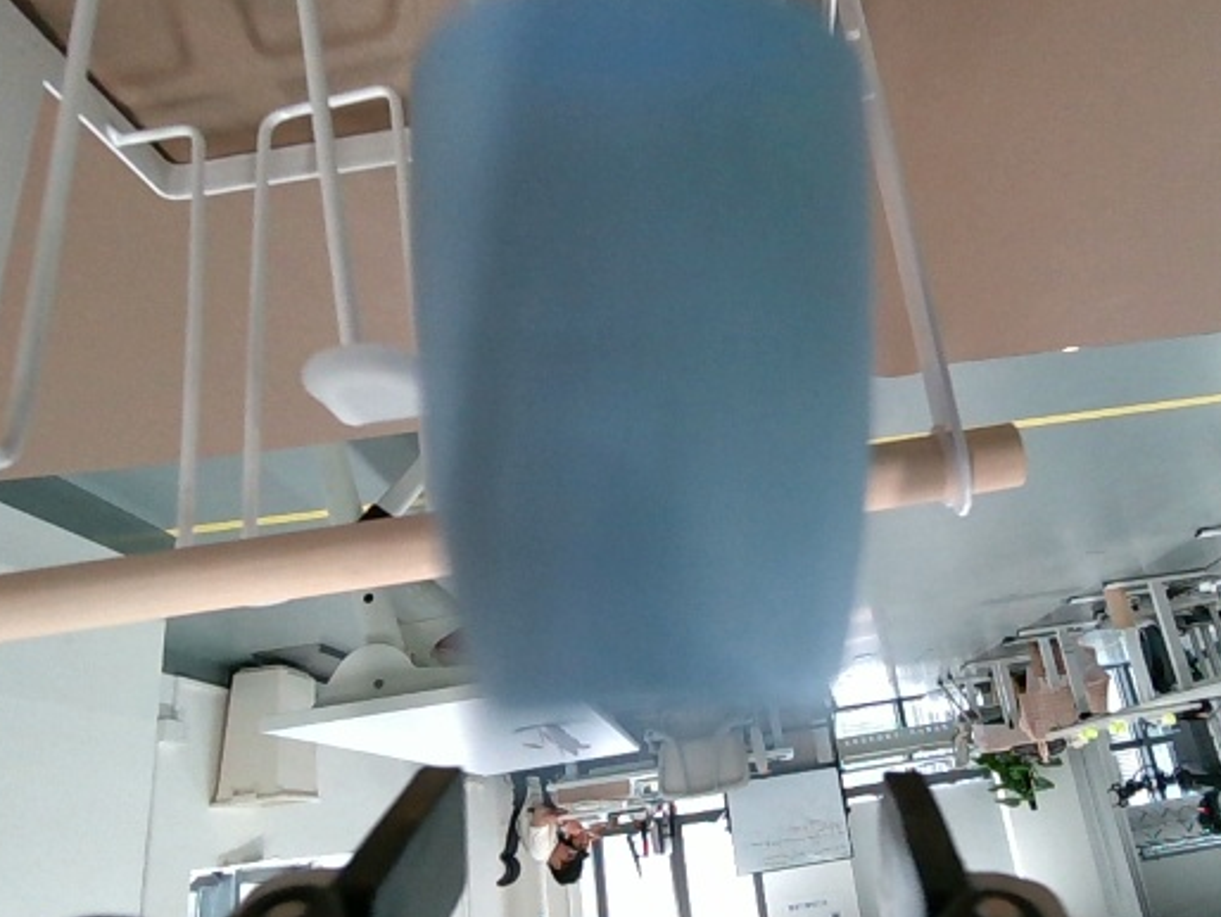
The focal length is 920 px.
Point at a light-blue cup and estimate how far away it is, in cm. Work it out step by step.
Location: (649, 352)
Endpoints: (419, 348), (871, 338)
Apparent size = sqrt((871 - 419)**2 + (348 - 338)**2) = 452 px
Physical size ~ 6.0 cm
Distance from the camera = focal length * physical size / apparent size = 920 * 6.0 / 452 = 12.2 cm
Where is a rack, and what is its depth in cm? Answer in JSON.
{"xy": [205, 188], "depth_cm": 29.6}
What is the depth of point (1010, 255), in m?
0.435
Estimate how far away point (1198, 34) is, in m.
0.318
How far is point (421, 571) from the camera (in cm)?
18.4
